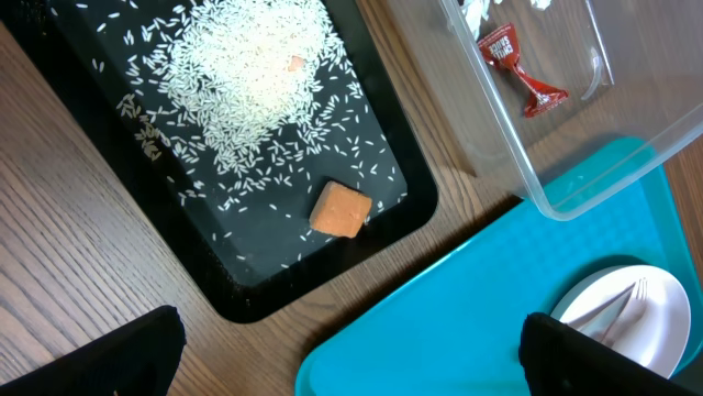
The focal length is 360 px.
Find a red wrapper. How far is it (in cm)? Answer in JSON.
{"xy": [499, 45], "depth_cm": 27.8}
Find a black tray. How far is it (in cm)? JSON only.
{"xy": [255, 268], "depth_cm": 29.3}
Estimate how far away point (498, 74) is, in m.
0.302
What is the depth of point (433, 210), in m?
0.275
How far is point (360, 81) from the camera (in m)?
0.278
